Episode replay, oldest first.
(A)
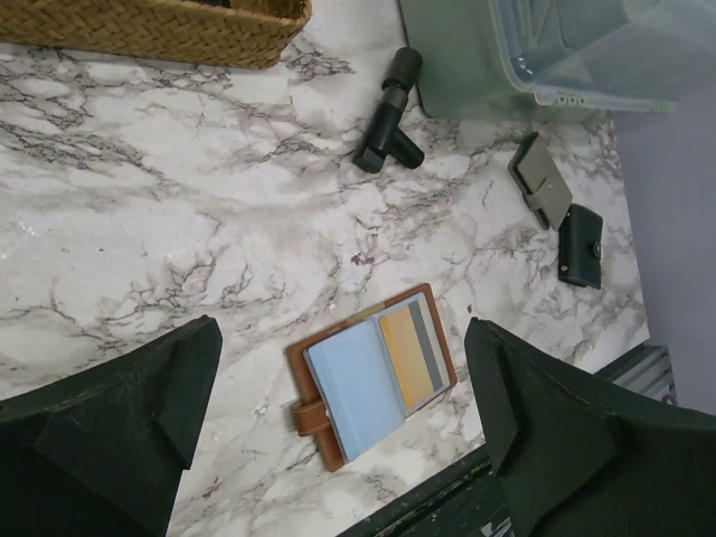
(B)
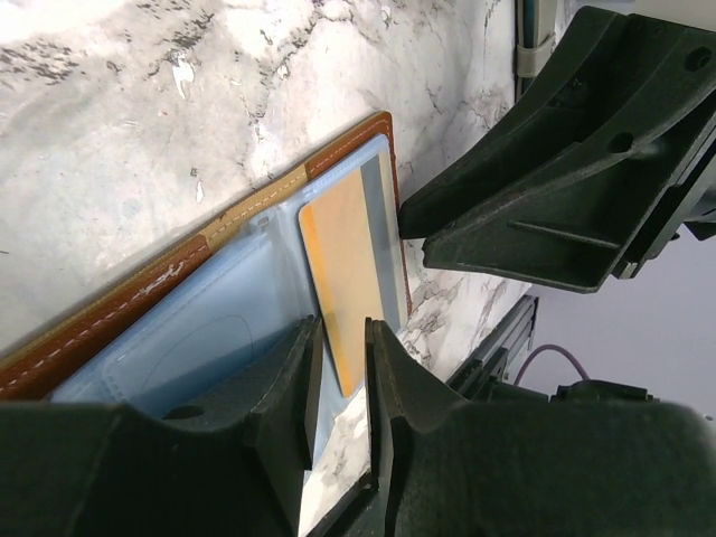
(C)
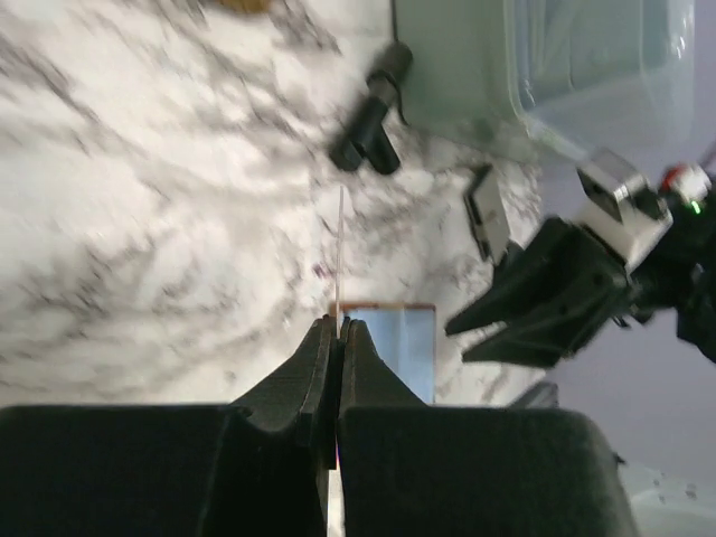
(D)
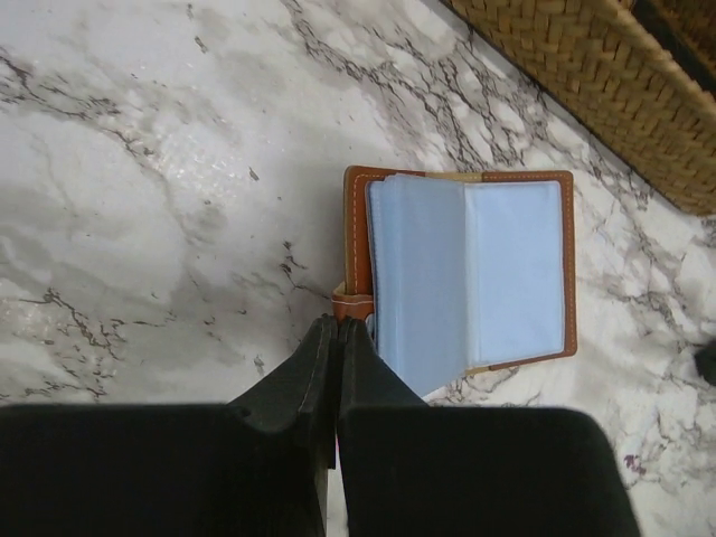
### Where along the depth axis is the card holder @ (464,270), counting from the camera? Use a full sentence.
The distance from the camera to the card holder @ (464,270) is 18.9cm.

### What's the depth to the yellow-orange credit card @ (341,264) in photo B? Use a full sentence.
Along the camera's viewing axis, the yellow-orange credit card @ (341,264) in photo B is 15.6cm out.

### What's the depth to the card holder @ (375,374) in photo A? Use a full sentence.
The range from the camera to the card holder @ (375,374) in photo A is 35.9cm.

